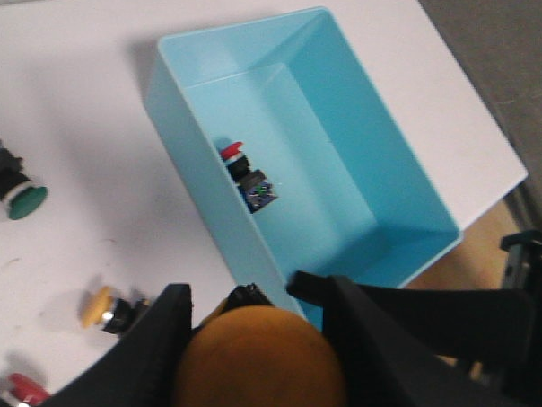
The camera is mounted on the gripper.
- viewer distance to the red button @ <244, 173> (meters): 0.502
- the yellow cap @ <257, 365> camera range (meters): 0.087
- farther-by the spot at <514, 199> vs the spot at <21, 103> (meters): 0.452
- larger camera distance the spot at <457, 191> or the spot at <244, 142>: spot at <457, 191>
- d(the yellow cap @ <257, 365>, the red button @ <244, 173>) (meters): 0.421
